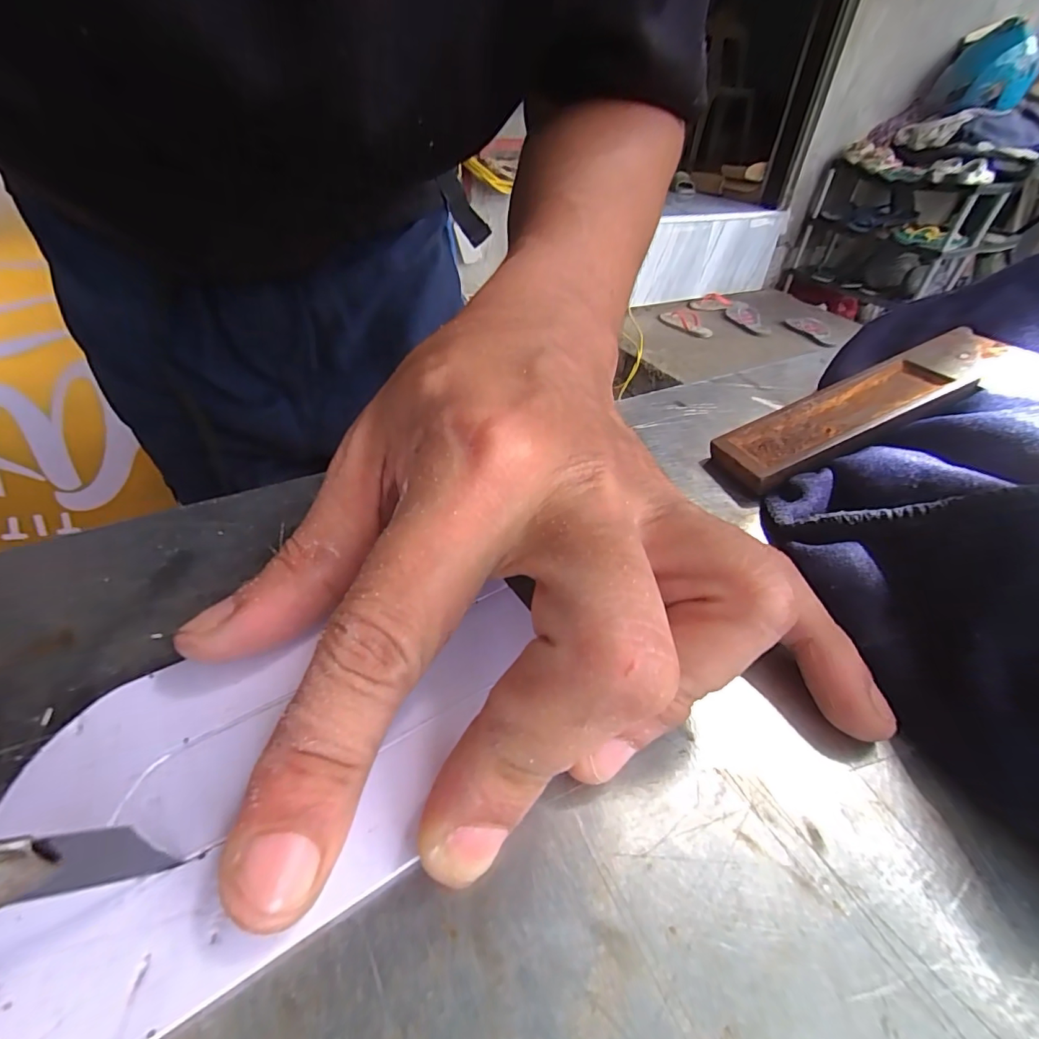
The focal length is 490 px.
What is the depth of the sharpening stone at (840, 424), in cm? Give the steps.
Edges: (722, 477), (992, 342)
True span ≈ 10.9 cm
Span in the image = √((992 - 722)² + (477 - 342)²) = 302 px
Distance = focal length · true span / span in the image = 490 · 10.9 / 302 = 17.7 cm
